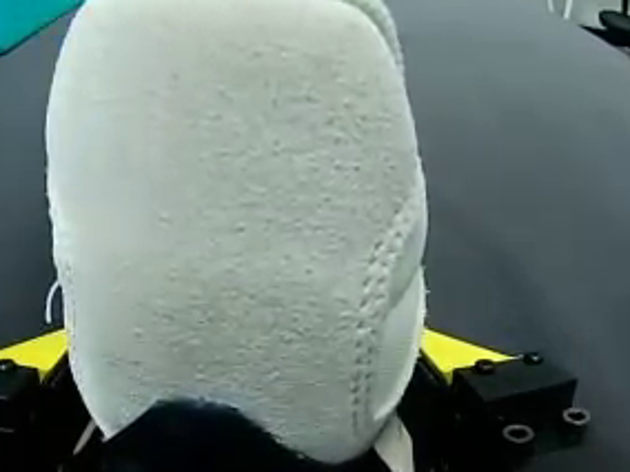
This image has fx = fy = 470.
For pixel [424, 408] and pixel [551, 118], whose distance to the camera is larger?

pixel [551, 118]

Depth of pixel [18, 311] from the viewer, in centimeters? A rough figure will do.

15

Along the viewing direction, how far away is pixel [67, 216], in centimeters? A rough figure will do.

6

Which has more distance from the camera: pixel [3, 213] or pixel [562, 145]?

pixel [562, 145]

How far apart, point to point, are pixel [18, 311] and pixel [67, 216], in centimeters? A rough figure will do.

12

